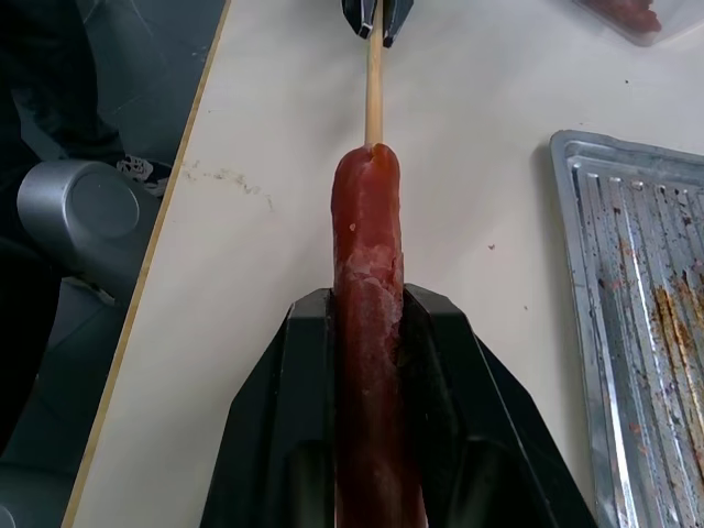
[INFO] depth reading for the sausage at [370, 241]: 4 inches.
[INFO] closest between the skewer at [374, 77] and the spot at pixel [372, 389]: The spot at pixel [372, 389].
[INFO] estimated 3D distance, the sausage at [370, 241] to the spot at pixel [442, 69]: 9 inches.
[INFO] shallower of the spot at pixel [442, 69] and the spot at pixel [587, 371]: The spot at pixel [587, 371].
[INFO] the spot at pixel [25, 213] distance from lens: 13 inches.
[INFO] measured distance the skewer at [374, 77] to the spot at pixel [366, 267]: 3 inches.
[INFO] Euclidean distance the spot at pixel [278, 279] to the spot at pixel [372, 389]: 5 inches.
